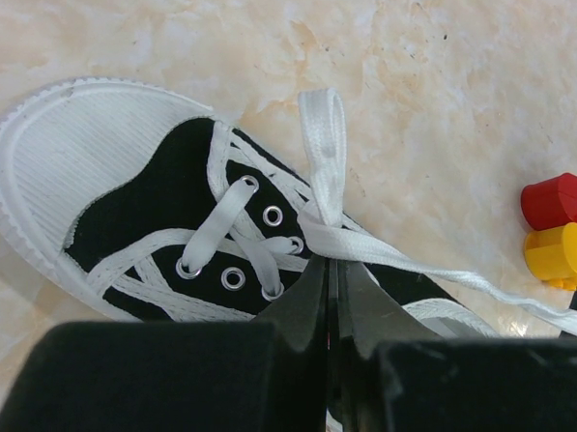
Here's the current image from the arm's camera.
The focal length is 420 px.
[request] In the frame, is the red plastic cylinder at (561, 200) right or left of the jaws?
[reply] Right
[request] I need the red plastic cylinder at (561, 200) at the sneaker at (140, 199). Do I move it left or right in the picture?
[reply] Left
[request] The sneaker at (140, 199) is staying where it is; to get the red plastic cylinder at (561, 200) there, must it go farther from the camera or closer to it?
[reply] Closer
